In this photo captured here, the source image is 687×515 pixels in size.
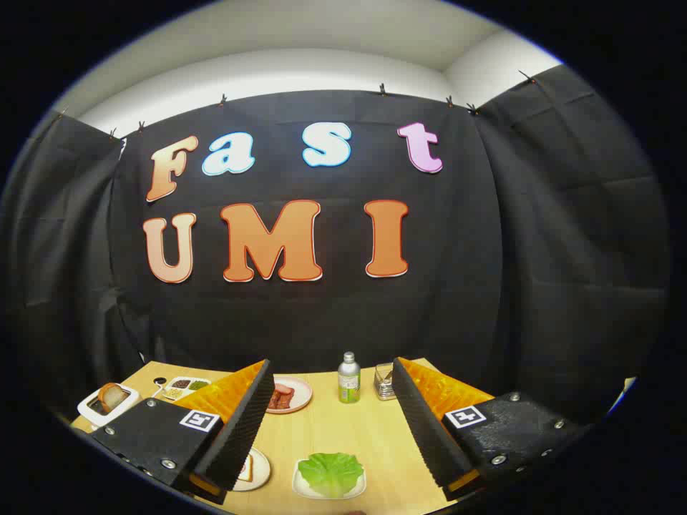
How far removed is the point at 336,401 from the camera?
57.0 centimetres

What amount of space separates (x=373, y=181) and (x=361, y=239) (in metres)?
0.252

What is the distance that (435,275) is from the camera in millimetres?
841

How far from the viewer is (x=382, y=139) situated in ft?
2.665

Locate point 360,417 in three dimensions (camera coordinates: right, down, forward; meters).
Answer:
(0.051, 0.485, 0.484)

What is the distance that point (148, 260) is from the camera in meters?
0.794

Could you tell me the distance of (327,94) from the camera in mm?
794

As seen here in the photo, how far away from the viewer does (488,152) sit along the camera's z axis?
2.730 feet

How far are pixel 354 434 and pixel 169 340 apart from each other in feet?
3.134

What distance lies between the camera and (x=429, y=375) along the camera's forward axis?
0.111m

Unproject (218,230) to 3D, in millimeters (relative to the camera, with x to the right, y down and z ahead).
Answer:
(-467, -120, 790)

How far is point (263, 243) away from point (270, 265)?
0.094 meters

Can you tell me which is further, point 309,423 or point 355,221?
point 355,221

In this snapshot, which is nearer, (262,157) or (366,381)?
(366,381)

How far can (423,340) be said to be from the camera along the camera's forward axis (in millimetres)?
853

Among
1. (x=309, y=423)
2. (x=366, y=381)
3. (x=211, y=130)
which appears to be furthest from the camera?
(x=211, y=130)

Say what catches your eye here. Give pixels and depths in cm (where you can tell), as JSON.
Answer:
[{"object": "white tray", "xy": [302, 488]}, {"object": "round plate", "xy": [260, 472]}, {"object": "wooden table", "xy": [369, 436], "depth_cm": 39.6}]

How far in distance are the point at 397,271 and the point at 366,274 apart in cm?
11.4
